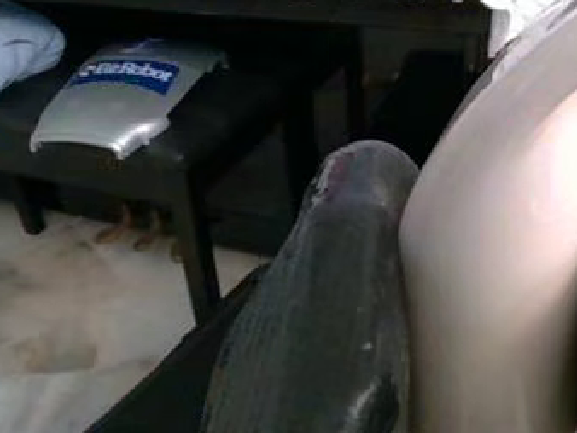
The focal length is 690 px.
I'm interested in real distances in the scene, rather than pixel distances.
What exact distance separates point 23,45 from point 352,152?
3.309 feet

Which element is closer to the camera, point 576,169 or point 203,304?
point 576,169

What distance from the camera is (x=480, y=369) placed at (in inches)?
2.72

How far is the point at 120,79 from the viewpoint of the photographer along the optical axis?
0.888 meters

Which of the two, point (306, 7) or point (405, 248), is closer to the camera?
point (405, 248)

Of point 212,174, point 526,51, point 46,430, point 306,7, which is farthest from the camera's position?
point 46,430

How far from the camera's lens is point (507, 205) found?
60 millimetres

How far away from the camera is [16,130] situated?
909mm

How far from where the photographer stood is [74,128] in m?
0.847

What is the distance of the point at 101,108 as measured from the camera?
860 millimetres

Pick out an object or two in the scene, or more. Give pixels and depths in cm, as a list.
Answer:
- dustpan handle (499, 275): 6.3 cm

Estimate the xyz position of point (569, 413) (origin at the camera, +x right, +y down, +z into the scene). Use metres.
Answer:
(0.031, 0.022, 0.073)

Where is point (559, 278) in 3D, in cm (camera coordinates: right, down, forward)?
(2.6, 0.6, 6.4)

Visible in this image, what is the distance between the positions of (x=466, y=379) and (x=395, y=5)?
2.092 ft

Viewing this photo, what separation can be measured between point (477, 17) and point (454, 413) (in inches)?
24.03

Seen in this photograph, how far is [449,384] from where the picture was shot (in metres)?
0.071

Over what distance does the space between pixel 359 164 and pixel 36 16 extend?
1038mm

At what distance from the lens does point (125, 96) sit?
2.857 ft
